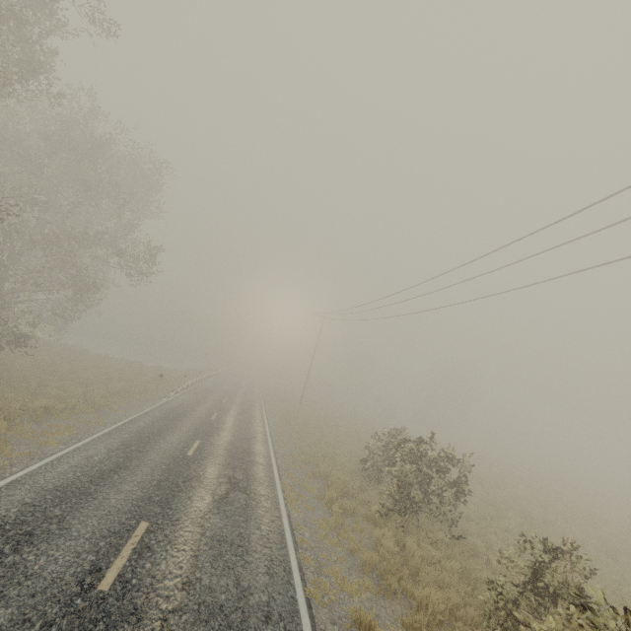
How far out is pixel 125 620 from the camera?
191 inches

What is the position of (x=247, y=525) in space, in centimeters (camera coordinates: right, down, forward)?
(-185, 573, 862)

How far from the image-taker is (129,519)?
7.39 meters

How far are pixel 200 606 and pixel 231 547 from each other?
1.95m

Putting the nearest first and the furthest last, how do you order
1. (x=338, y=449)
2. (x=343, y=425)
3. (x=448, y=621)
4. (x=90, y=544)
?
(x=90, y=544) < (x=448, y=621) < (x=338, y=449) < (x=343, y=425)

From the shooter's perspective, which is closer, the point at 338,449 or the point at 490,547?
the point at 490,547

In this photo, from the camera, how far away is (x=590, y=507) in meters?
23.0

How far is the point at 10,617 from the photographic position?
444 centimetres

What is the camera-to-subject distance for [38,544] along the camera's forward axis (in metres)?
5.92

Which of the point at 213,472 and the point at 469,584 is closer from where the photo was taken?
the point at 469,584

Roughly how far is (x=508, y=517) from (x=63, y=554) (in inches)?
725

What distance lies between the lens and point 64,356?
29.1 m

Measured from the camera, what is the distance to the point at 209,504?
9.09m

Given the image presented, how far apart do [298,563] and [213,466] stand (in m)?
5.52

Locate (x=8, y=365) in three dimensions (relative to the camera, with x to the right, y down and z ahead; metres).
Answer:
(-19.51, 3.16, 20.05)

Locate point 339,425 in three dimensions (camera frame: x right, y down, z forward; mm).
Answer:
(2347, 10682, 30656)

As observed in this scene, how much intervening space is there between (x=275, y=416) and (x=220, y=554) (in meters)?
21.9

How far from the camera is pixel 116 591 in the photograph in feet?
17.5

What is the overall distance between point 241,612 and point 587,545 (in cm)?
1653

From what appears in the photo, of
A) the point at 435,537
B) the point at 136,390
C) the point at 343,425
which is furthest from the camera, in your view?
the point at 343,425

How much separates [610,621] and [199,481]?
33.0ft
